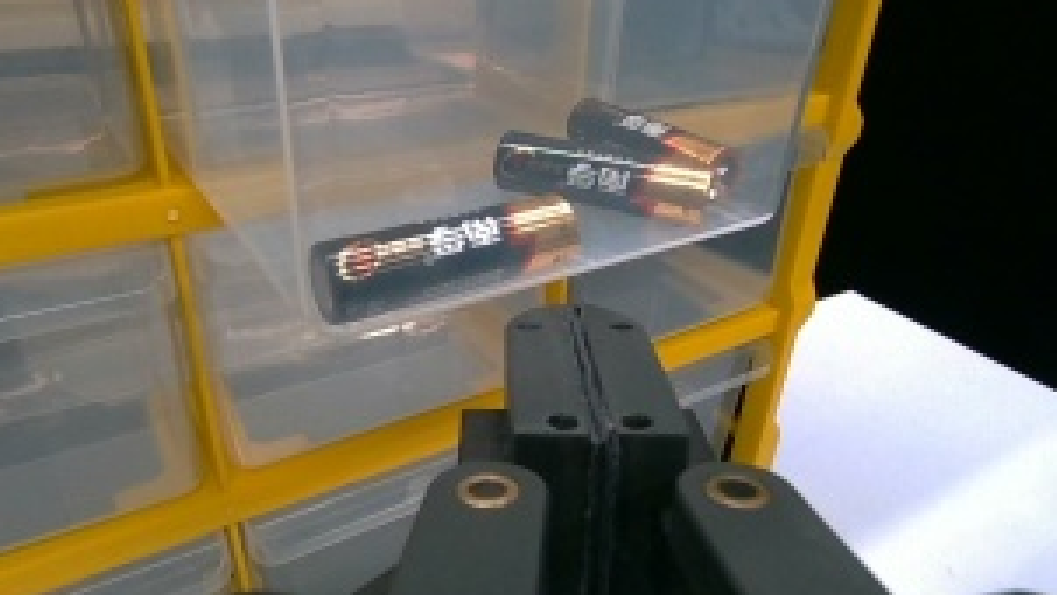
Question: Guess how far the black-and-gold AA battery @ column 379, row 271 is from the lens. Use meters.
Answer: 0.128

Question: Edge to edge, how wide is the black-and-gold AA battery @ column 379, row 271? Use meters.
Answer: 0.013

